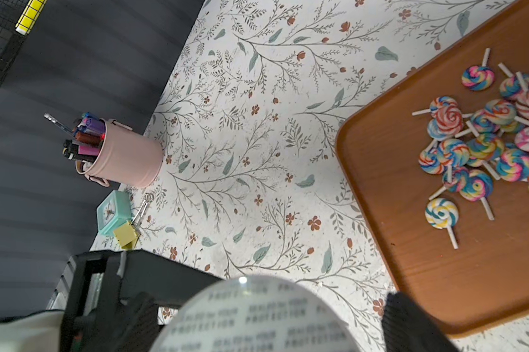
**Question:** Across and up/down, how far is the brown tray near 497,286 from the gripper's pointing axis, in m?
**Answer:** Right 0.180m and down 0.133m

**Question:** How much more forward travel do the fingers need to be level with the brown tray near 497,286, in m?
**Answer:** 0.117m

